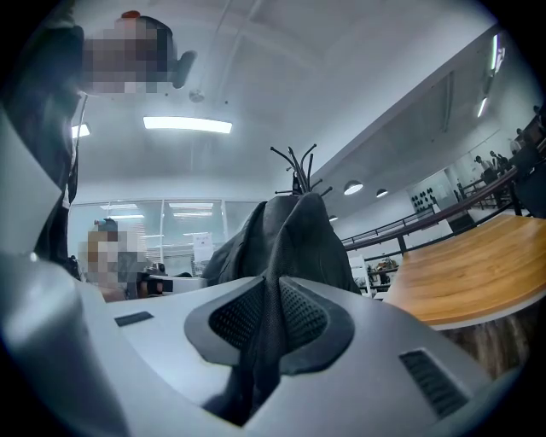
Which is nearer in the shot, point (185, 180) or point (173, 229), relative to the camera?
point (173, 229)

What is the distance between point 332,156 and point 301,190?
1310 mm

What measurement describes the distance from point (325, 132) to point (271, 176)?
1.631 m

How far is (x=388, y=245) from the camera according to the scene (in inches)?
175.33

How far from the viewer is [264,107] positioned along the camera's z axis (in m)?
1.937

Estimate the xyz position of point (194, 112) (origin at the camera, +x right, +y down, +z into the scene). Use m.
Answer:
(-1.387, -1.771, 1.666)

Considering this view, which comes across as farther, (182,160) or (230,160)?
(230,160)

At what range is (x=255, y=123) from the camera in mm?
2173

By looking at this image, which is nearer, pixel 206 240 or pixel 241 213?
pixel 206 240

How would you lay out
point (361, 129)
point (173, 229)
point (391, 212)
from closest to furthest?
1. point (361, 129)
2. point (173, 229)
3. point (391, 212)

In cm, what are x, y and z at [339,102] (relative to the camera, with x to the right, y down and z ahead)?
(94.8, -161.5, 139.5)

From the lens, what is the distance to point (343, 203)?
5808 mm

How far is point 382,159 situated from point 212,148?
5.149m

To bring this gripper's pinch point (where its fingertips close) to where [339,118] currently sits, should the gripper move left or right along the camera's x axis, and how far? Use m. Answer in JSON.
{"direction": "right", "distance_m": 0.923}

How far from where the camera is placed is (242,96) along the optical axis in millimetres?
1708

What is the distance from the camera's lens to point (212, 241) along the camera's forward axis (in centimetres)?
203.3

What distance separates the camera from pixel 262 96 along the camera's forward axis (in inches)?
69.78

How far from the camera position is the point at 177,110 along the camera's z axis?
59.00 inches

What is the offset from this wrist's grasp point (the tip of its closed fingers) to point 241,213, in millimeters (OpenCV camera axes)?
(-639, -69, 2419)

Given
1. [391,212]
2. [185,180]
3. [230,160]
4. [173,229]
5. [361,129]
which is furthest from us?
[391,212]

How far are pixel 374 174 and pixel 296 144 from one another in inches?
157.75

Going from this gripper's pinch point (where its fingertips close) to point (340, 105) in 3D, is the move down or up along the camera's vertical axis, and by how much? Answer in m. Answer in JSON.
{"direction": "up", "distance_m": 1.610}

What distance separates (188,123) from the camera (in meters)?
1.218

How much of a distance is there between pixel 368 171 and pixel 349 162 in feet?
3.785

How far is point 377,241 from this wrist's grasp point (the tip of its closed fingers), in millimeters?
1648

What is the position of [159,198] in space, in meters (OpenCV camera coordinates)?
(-1.945, -0.273, 1.746)

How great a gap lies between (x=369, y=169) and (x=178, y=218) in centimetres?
570.6
